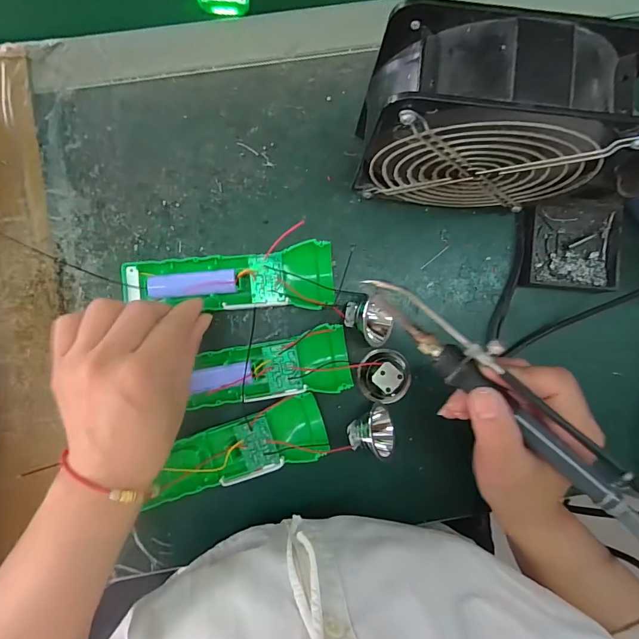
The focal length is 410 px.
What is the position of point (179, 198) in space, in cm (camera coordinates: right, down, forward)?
(-11.3, -9.8, 33.1)

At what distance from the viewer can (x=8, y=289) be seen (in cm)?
31.6

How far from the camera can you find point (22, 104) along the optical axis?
1.032ft

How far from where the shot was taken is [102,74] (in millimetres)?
323

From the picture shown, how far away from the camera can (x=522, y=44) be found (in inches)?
7.60

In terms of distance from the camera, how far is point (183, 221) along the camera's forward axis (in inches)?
13.08

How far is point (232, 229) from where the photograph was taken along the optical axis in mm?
334

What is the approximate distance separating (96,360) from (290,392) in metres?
0.139

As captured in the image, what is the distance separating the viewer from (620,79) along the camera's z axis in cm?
21.2

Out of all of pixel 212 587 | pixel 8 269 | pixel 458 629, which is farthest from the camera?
pixel 8 269

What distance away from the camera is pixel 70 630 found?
233 millimetres

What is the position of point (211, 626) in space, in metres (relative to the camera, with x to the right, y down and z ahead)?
(-0.056, 0.160, 0.217)

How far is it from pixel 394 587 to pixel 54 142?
391 mm

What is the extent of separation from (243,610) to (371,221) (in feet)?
0.910

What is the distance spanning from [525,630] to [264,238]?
0.297m

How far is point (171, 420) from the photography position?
9.49 inches

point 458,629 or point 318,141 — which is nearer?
point 458,629

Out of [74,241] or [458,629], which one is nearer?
[458,629]

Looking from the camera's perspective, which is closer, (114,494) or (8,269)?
(114,494)

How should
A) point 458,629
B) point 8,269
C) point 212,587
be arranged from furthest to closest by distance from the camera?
point 8,269
point 212,587
point 458,629

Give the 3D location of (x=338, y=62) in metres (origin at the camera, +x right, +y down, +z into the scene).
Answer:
(0.015, -0.209, 0.333)

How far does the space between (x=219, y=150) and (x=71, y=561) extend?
0.962 feet

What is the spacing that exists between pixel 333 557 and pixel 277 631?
53mm
